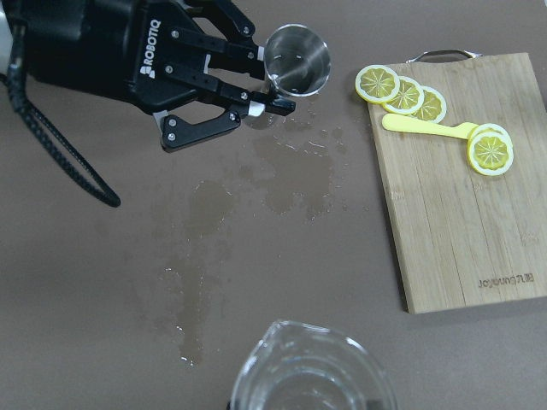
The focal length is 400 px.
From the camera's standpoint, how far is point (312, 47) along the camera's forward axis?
0.927ft

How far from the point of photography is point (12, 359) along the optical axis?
0.44 m

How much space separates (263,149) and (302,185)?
7.0 cm

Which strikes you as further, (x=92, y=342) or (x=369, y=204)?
(x=369, y=204)

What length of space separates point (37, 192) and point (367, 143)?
42.8cm

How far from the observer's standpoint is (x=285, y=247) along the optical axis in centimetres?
49.0

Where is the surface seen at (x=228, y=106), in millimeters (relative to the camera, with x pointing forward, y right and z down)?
(307, -36, -76)

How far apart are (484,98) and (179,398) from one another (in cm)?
53.9

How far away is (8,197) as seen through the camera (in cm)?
49.1

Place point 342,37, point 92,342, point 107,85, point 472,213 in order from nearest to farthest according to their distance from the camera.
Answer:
point 107,85, point 92,342, point 472,213, point 342,37

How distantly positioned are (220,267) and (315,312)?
0.413 ft

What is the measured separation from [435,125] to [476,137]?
53mm

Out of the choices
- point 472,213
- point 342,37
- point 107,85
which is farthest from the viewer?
point 342,37

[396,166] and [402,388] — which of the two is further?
[396,166]

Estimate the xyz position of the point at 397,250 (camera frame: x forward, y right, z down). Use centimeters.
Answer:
(48.6, 15.1, 5.8)

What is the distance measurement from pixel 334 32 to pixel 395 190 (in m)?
0.25

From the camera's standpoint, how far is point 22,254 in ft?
1.55

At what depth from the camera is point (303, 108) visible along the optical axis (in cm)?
53.9

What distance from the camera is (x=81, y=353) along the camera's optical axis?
17.69 inches

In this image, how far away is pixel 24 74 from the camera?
21.8 centimetres

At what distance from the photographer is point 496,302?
480 mm

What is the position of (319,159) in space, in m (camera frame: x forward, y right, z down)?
(0.521, 0.059, -0.059)
